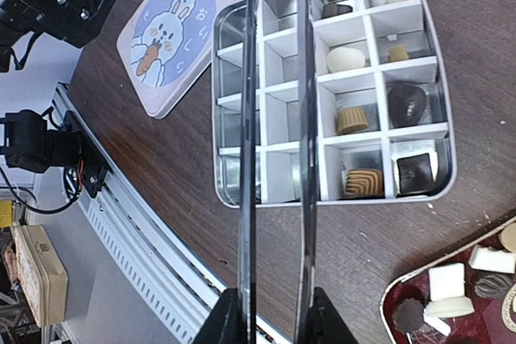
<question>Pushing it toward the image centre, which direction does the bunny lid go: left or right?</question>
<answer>Right.</answer>
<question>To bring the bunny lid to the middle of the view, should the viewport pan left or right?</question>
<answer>Left.</answer>
